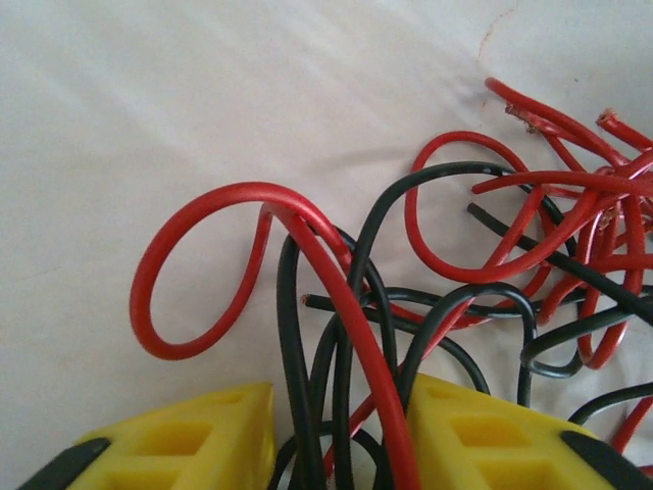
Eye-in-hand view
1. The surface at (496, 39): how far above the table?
It's 0.000 m up.
